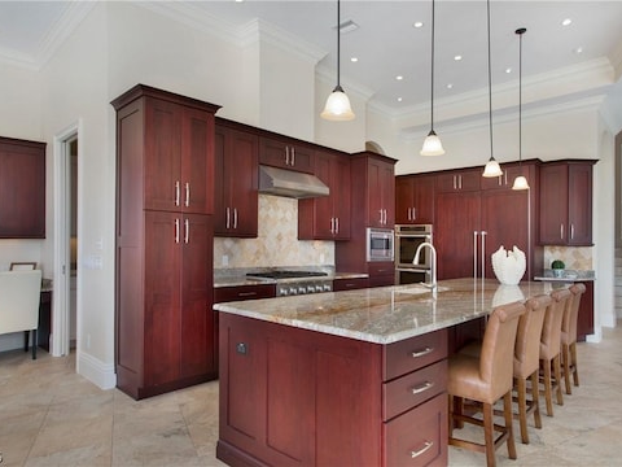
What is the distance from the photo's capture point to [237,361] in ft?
7.91

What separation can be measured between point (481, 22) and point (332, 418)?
4.47 meters

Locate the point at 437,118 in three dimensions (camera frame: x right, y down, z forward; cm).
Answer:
(217, -196, 702)

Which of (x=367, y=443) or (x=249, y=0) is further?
(x=249, y=0)

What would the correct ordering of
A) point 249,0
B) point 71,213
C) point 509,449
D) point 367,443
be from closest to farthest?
point 367,443 → point 509,449 → point 249,0 → point 71,213

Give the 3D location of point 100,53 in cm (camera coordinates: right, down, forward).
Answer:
(-194, -167, 403)

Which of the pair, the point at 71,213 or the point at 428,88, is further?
the point at 428,88

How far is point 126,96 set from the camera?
366 centimetres

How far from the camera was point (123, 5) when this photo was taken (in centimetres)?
403

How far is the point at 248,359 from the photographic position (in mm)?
2346

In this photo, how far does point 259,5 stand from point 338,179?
2.24m

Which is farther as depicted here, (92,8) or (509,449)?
(92,8)

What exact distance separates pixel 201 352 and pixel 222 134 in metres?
2.13

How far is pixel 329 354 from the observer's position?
1944 millimetres

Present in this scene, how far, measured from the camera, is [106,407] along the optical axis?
3.38 meters

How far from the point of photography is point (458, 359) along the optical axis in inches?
102

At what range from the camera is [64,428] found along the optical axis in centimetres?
302

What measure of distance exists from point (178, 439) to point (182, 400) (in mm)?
709

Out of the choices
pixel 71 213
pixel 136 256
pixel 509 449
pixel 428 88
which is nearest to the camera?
pixel 509 449

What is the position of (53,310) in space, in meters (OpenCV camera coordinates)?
(-2.92, 0.88, 4.99)

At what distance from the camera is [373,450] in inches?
70.2

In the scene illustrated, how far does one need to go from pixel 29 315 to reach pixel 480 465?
4.66m

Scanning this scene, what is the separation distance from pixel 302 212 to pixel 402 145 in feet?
11.4
